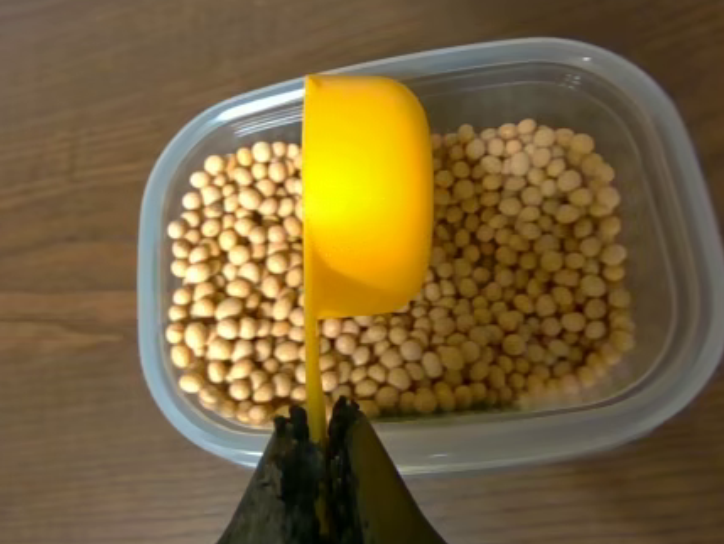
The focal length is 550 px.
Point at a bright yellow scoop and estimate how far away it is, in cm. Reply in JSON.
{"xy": [367, 169], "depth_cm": 11.7}
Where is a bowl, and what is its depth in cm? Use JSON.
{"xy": [557, 81], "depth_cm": 16.1}
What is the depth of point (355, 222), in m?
0.117
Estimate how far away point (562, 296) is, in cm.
17.2
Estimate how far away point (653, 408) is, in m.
0.130
